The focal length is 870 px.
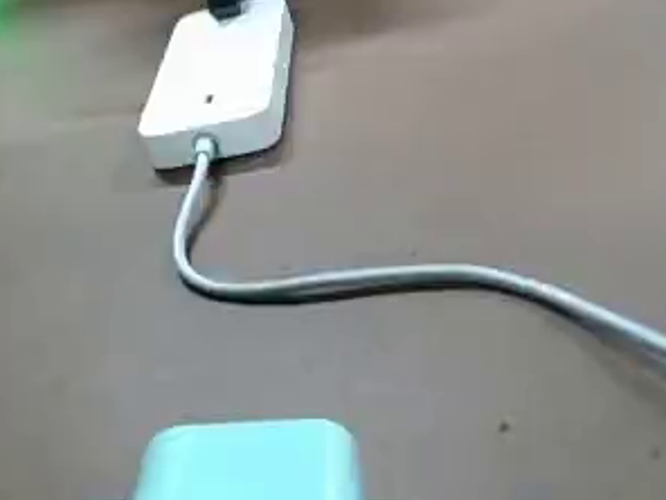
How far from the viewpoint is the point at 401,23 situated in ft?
2.077

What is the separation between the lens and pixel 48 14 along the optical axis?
82.7 centimetres

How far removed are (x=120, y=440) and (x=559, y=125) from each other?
0.951 feet

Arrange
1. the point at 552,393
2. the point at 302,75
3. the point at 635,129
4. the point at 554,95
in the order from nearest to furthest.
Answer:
1. the point at 552,393
2. the point at 635,129
3. the point at 554,95
4. the point at 302,75

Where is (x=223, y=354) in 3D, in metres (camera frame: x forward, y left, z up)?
(0.414, 0.052, -0.050)

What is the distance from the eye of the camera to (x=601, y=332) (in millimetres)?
371

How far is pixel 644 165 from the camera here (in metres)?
0.448

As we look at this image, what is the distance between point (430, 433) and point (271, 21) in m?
0.371

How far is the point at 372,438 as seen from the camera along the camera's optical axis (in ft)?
1.171

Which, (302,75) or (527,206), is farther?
(302,75)

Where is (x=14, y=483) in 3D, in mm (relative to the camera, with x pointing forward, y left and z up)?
(382, 141, -103)

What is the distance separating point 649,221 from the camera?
416 millimetres

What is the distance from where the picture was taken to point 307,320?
0.418m

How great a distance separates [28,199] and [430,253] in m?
0.285

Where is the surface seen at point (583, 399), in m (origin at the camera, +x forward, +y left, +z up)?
(0.347, -0.098, -0.059)

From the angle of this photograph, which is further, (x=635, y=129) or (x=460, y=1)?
(x=460, y=1)

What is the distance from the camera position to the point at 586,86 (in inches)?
20.27

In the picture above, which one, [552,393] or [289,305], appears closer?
[552,393]

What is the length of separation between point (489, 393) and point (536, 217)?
11.3 centimetres

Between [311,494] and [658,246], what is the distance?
30.6 centimetres

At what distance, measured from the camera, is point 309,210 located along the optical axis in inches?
19.06

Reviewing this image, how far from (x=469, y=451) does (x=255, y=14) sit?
40.8 centimetres

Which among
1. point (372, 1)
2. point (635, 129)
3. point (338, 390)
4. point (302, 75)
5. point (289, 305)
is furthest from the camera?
point (372, 1)
